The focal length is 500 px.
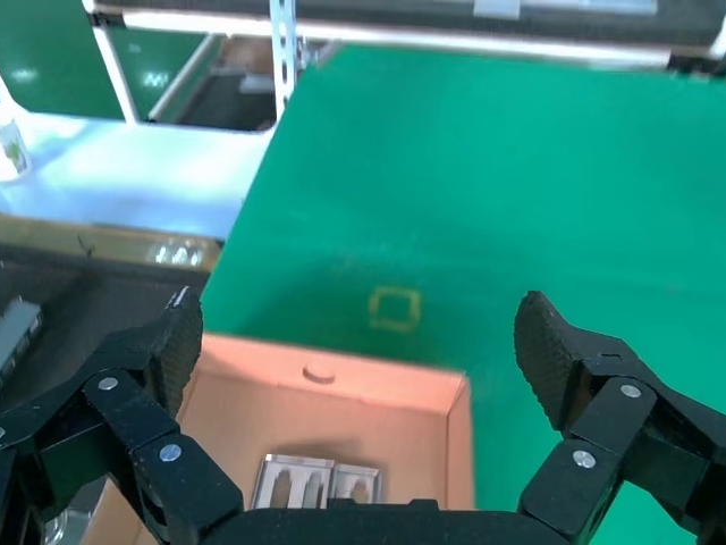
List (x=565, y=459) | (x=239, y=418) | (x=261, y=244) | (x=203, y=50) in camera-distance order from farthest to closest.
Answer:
(x=203, y=50) → (x=261, y=244) → (x=239, y=418) → (x=565, y=459)

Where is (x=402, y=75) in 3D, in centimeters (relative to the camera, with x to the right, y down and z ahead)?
(4.7, -24.0, 60.8)

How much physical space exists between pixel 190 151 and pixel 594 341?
25.45 inches

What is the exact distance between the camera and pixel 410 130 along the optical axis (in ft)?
1.752

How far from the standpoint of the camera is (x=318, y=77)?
598mm

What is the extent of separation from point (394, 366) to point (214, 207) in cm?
38.7

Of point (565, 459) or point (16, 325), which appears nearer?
point (565, 459)

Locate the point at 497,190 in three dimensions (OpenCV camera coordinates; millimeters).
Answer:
(127, -78, 478)

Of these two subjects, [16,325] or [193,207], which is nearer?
[16,325]

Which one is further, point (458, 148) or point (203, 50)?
point (203, 50)

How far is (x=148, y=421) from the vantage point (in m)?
0.093

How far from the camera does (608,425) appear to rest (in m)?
0.098

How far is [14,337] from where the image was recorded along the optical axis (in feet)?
1.349

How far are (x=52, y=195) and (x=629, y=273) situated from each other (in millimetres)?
647

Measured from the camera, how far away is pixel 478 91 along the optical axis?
0.592m

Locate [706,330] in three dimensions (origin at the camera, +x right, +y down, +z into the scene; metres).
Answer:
(0.257, 0.044, 0.382)

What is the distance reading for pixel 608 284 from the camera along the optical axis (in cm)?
40.7

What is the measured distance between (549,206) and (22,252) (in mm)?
522

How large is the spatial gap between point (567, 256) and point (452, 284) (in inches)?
4.26

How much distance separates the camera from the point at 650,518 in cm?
29.1

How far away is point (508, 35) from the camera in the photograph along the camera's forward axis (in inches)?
30.96

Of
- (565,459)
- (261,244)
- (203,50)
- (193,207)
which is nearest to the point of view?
(565,459)

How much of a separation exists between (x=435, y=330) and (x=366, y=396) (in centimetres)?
7.7
